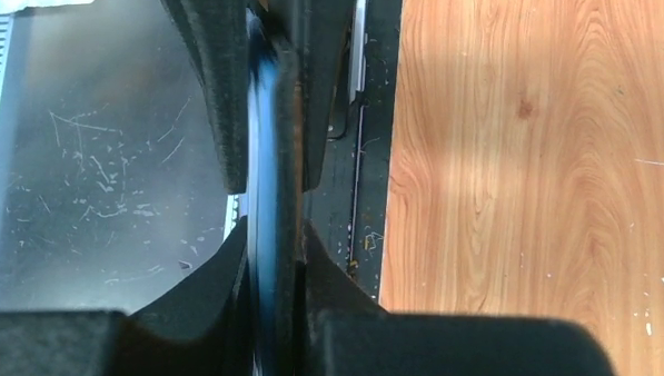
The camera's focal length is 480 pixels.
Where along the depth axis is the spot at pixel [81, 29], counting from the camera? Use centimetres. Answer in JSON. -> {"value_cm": 56}
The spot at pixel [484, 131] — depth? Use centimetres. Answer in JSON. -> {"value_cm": 44}
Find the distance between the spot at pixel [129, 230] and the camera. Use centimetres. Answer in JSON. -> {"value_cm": 51}
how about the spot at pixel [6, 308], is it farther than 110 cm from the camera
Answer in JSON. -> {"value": false}
